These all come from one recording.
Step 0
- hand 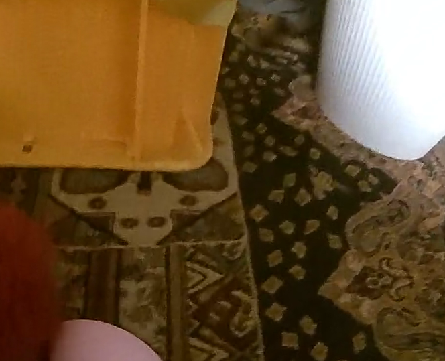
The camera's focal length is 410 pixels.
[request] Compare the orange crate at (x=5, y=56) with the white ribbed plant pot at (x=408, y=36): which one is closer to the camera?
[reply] orange crate
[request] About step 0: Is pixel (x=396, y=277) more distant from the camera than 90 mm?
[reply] yes
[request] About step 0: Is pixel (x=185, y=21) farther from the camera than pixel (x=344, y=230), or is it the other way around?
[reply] pixel (x=344, y=230)
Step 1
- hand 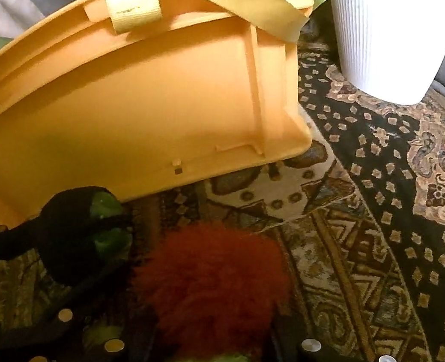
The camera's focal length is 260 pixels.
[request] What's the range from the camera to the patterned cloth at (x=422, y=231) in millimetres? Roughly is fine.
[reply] 139
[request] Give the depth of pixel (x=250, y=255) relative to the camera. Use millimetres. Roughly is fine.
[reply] 96
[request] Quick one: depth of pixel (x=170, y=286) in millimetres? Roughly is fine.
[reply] 82
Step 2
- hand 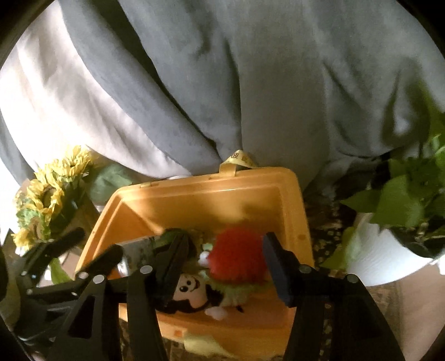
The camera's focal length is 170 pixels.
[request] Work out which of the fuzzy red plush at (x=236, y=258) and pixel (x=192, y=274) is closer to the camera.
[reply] fuzzy red plush at (x=236, y=258)
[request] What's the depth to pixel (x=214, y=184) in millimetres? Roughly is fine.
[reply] 221
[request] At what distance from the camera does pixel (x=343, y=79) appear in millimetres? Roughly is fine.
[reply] 152
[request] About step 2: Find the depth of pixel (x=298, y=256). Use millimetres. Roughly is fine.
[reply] 125
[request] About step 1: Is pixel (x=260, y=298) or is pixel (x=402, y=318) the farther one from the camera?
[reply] pixel (x=402, y=318)
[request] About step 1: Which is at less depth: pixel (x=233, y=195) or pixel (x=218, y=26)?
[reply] pixel (x=218, y=26)
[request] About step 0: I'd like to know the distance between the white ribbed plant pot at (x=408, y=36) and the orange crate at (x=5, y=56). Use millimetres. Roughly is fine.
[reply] 220
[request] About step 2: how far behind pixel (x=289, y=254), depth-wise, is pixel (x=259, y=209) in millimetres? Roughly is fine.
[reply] 151
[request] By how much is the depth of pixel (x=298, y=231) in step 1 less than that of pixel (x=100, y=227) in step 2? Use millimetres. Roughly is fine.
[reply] 59
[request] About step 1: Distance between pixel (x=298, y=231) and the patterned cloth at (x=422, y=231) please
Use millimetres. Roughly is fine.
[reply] 90
